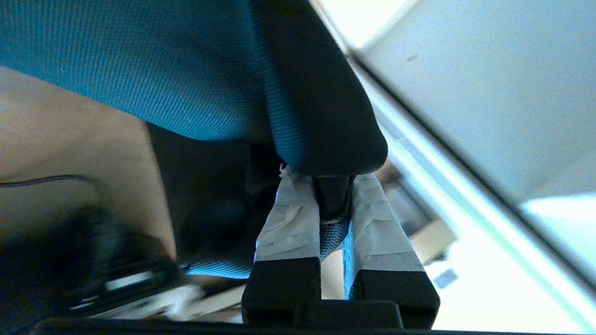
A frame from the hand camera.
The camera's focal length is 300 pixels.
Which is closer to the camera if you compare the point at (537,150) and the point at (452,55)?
the point at (537,150)

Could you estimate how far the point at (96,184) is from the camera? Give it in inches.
25.5 inches

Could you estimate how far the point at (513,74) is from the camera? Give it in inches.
21.1 inches

